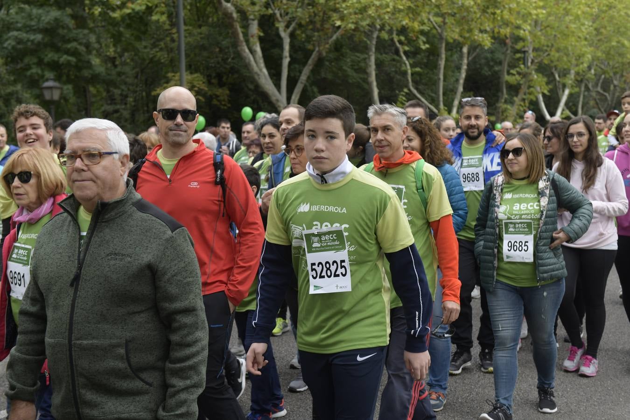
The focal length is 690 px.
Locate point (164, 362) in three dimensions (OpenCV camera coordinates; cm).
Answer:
(-57, 58, 264)

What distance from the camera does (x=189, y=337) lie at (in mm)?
2613

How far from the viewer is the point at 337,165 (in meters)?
3.18

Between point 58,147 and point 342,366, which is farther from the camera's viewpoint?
point 58,147

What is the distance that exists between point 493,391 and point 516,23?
2081 cm

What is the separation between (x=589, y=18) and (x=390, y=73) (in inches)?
402

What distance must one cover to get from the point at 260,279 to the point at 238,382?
159cm

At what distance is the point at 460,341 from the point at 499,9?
18.6 meters

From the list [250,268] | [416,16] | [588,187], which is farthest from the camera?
[416,16]

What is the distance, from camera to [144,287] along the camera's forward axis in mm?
2566

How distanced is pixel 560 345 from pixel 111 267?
570 centimetres

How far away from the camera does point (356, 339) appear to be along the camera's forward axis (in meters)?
3.15

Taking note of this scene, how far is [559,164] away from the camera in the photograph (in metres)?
6.25

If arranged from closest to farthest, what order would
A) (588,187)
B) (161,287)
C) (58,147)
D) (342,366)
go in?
1. (161,287)
2. (342,366)
3. (588,187)
4. (58,147)

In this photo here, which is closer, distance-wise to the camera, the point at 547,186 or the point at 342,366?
the point at 342,366

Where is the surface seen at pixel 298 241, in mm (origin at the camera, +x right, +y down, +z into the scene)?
(-77, 148, 3299)

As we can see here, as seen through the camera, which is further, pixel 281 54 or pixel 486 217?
pixel 281 54

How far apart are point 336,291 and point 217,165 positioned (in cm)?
121

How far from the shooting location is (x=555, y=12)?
29.6 metres

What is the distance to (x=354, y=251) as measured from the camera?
3.20 meters

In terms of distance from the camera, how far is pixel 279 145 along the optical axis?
6.30 m

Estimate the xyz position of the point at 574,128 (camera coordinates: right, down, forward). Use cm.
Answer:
(229, -72, 609)

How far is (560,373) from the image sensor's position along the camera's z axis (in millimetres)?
6211
